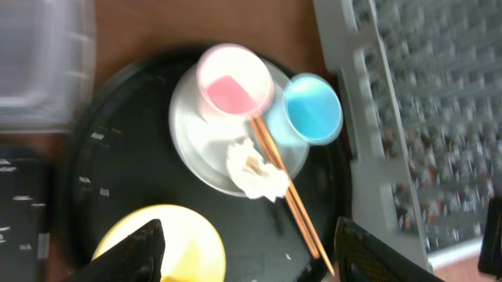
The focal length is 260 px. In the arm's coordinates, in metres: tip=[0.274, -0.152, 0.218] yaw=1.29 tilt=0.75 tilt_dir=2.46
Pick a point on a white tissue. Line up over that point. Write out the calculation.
White tissue: at (262, 180)
Going straight down, the gripper lands at: (191, 210)
Gap right in the picture ≈ 0.080 m
Gap up in the picture ≈ 0.032 m
Picture right, in the arm's axes = (cos(yaw), sin(yaw)) = (cos(1.29), sin(1.29)) = (0.277, 0.961)
Picture up, in the arm's axes = (-sin(yaw), cos(yaw)) = (-0.961, 0.277)
Move = gap right · picture right + gap up · picture up = 0.080 · (0.277, 0.961) + 0.032 · (-0.961, 0.277) = (-0.009, 0.086) m
Goal = tip + move = (0.274, -0.152) + (-0.009, 0.086) = (0.265, -0.066) m
Distance to move = √((-0.009)² + 0.086²) = 0.086 m
Lined up before the move (within 0.02 m)? 0.086 ≥ 0.02, so no
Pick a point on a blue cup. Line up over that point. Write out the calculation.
Blue cup: at (303, 116)
Going straight down, the gripper lands at: (191, 210)
Gap right in the picture ≈ 0.136 m
Gap up in the picture ≈ 0.116 m
Picture right, in the arm's axes = (cos(yaw), sin(yaw)) = (cos(1.29), sin(1.29)) = (0.277, 0.961)
Picture up, in the arm's axes = (-sin(yaw), cos(yaw)) = (-0.961, 0.277)
Move = gap right · picture right + gap up · picture up = 0.136 · (0.277, 0.961) + 0.116 · (-0.961, 0.277) = (-0.074, 0.163) m
Goal = tip + move = (0.274, -0.152) + (-0.074, 0.163) = (0.200, 0.011) m
Distance to move = √((-0.074)² + 0.163²) = 0.179 m
Lined up before the move (within 0.02 m)? 0.179 ≥ 0.02, so no
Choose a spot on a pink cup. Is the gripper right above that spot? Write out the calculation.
Pink cup: at (234, 78)
Going straight down, the gripper lands at: (191, 210)
Gap right in the picture ≈ 0.036 m
Gap up in the picture ≈ 0.142 m
Picture right, in the arm's axes = (cos(yaw), sin(yaw)) = (cos(1.29), sin(1.29)) = (0.277, 0.961)
Picture up, in the arm's axes = (-sin(yaw), cos(yaw)) = (-0.961, 0.277)
Move = gap right · picture right + gap up · picture up = 0.036 · (0.277, 0.961) + 0.142 · (-0.961, 0.277) = (-0.126, 0.074) m
Goal = tip + move = (0.274, -0.152) + (-0.126, 0.074) = (0.148, -0.078) m
Distance to move = √((-0.126)² + 0.074²) = 0.146 m
Lined up (within 0.02 m)? 0.146 ≥ 0.02, so no
